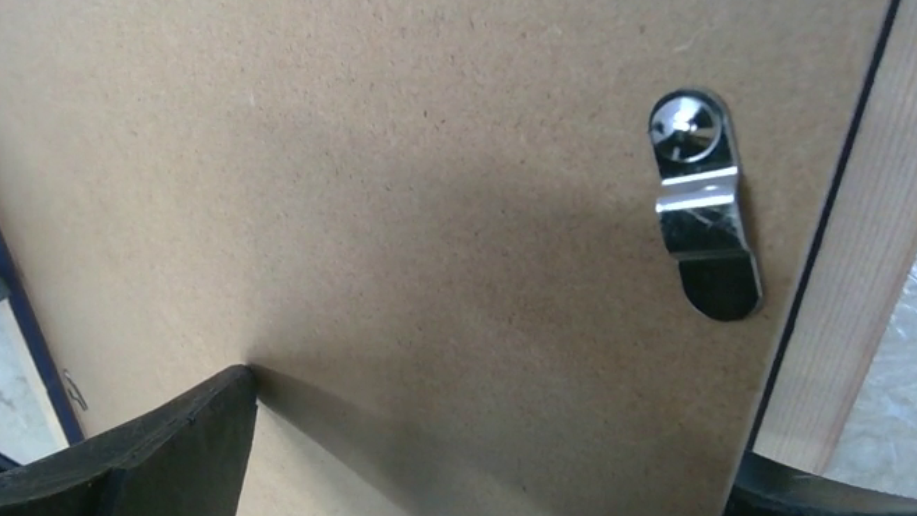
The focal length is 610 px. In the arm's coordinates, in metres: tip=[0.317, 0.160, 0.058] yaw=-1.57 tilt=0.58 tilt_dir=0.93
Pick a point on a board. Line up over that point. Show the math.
Board: at (372, 141)
Spot straight below the gripper: (408, 381)
Error right in the image ≈ 0.007 m (measured parallel to the ground, though from here the point appears left of the landing spot)
Error up in the image ≈ 0.066 m
Image right, in the arm's axes = (cos(yaw), sin(yaw)) = (cos(-1.57), sin(-1.57)) = (0.001, -1.000)
Image up, in the arm's axes = (-sin(yaw), cos(yaw)) = (1.000, 0.001)
Move = error right · image right + error up · image up = 0.007 · (0.001, -1.000) + 0.066 · (1.000, 0.001) = (0.066, -0.007) m
New position = tip + move = (0.317, 0.160) + (0.066, -0.007) = (0.383, 0.153) m
Length of the move = √(0.066² + (-0.007)²) = 0.066 m
Lined up before moving (within 0.02 m)? 0.066 ≥ 0.02, so no
